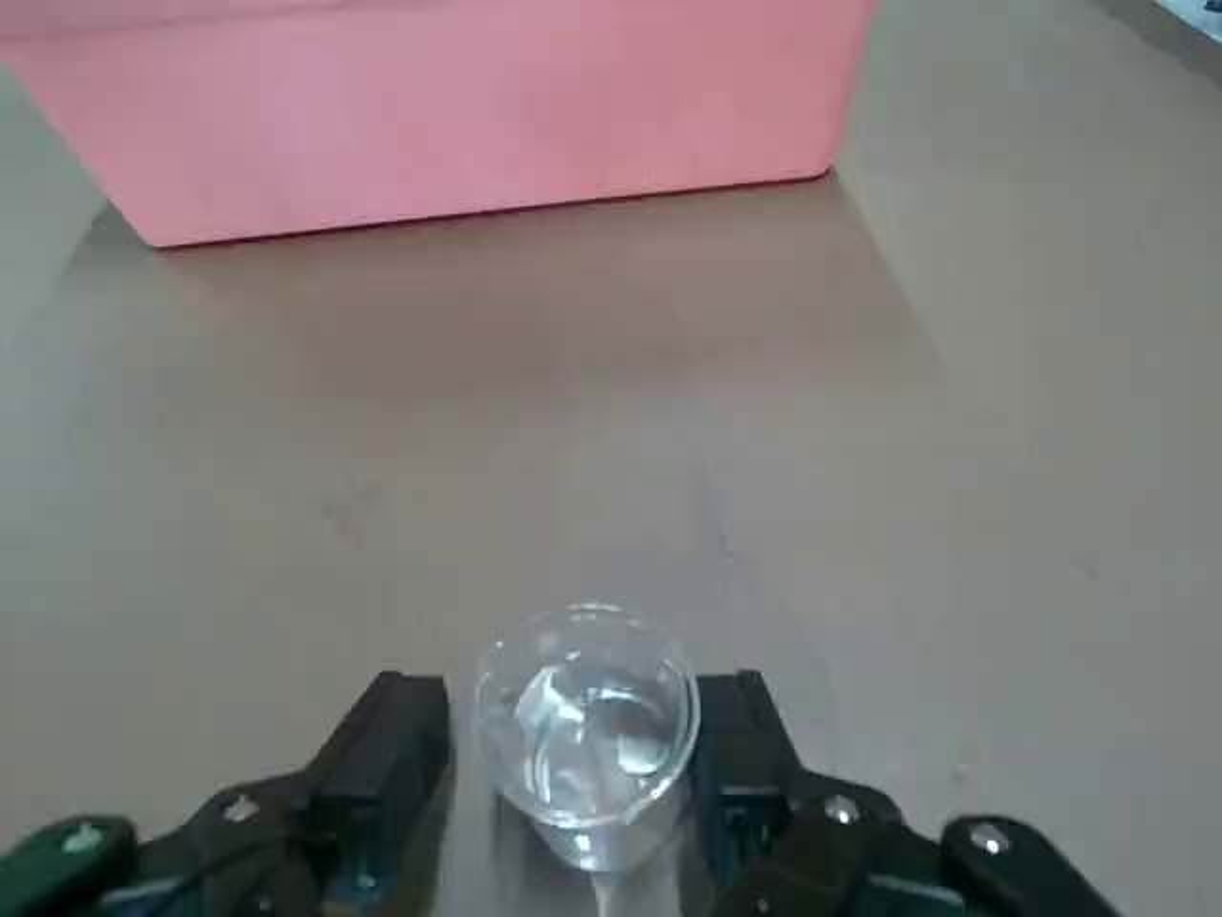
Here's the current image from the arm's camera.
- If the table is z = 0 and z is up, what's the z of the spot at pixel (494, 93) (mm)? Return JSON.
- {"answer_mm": 53}
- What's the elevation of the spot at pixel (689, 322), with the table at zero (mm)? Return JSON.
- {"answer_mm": 0}
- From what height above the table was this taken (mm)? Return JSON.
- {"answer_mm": 168}
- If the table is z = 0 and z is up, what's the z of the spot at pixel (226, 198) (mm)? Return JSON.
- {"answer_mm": 23}
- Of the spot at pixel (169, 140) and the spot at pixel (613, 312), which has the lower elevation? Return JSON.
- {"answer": "spot at pixel (613, 312)"}
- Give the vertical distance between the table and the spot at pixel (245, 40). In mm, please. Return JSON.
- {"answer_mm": 80}
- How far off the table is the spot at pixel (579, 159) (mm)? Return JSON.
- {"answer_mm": 22}
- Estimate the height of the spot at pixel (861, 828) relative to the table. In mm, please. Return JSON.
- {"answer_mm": 64}
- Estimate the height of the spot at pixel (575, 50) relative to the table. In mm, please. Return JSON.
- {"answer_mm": 65}
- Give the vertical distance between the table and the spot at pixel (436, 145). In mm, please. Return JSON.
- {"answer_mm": 35}
